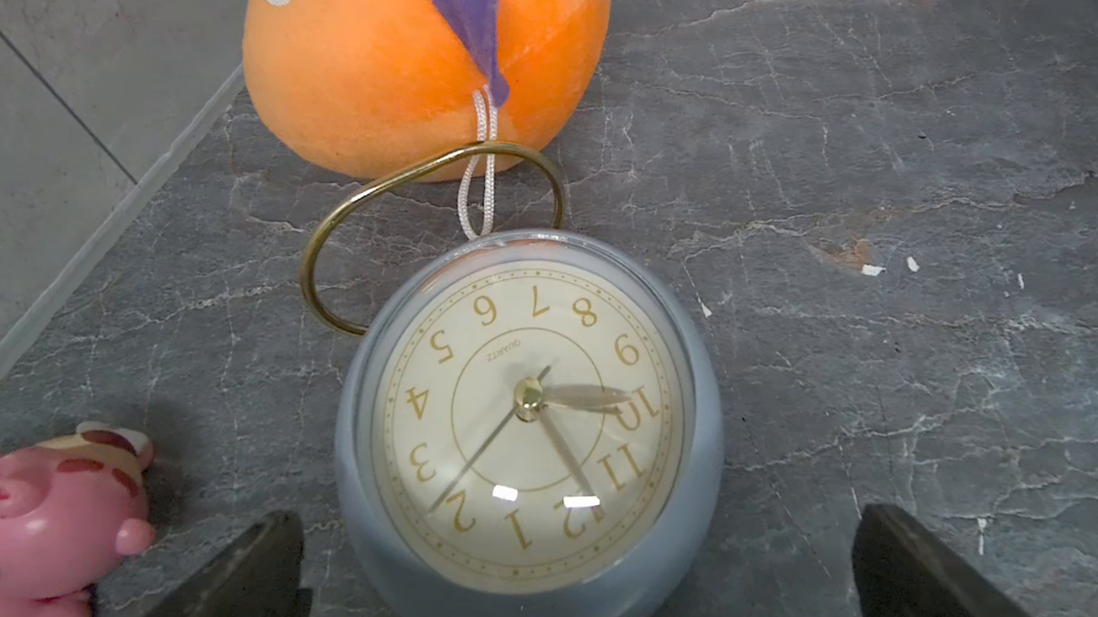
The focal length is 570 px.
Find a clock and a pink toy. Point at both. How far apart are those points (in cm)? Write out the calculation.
Clock: pixel (528, 433), depth ≈ 11.7 cm
Pink toy: pixel (11, 539), depth ≈ 12.2 cm
Gap in the image plane ≈ 11.4 cm
Depth gap = 12.2 - 11.7 = 0.5 cm
Straight-line distance = √(gap in the image plane² + depth gap²) = √(11.4² + 0.5²) = 11.4 cm
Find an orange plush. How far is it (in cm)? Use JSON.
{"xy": [423, 13], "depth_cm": 14.4}
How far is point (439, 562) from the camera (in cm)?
10.3
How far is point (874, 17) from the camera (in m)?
0.267
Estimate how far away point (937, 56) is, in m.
0.250
